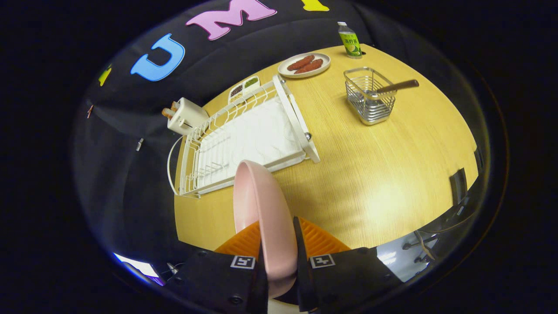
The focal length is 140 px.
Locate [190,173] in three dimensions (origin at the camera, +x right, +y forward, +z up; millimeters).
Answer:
(-349, 463, -47)

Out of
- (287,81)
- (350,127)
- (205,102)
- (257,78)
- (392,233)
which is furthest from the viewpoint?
(205,102)

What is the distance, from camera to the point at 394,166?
0.22 m

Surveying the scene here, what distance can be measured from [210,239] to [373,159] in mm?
494

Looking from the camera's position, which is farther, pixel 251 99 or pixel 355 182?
pixel 251 99

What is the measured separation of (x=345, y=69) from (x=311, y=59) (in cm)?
15.1

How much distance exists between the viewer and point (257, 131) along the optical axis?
37.5cm

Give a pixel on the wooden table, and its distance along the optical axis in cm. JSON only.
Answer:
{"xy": [392, 175], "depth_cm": 21.3}

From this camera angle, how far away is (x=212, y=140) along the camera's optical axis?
45.5 cm

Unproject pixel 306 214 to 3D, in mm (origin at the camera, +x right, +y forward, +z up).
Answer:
(47, 258, -115)

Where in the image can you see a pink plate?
(261, 205)

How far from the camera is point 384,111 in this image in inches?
8.43

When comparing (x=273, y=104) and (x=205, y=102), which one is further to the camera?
(x=205, y=102)

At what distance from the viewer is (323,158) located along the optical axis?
0.29 meters

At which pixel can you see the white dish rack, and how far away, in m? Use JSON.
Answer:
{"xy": [244, 139], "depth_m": 0.388}

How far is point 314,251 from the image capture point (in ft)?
0.25

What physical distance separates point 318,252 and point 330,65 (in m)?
0.58

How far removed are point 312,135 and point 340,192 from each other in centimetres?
15.8

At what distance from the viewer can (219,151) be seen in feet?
1.37

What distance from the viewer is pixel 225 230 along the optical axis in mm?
322
